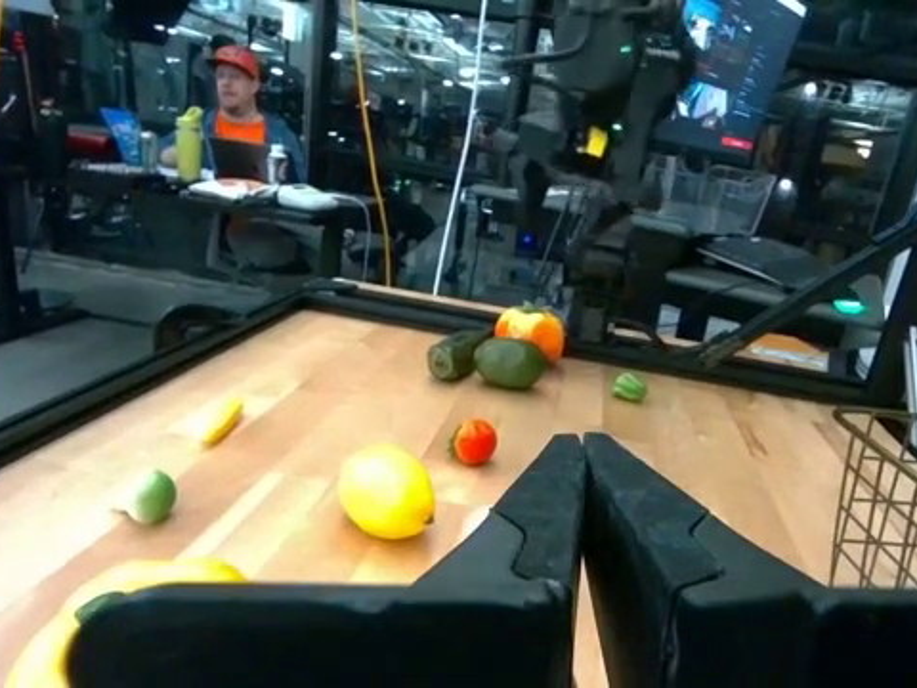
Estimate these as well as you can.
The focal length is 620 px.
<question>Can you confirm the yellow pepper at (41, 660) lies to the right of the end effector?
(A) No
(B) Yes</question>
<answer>(A) No</answer>
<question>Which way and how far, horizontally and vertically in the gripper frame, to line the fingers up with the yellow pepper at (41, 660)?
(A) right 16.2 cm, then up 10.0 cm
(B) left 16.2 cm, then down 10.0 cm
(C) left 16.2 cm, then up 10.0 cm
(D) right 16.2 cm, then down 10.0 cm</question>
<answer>(B) left 16.2 cm, then down 10.0 cm</answer>
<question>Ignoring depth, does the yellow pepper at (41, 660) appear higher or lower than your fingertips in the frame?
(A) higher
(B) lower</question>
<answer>(B) lower</answer>
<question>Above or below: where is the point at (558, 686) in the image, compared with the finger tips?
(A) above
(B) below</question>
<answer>(B) below</answer>
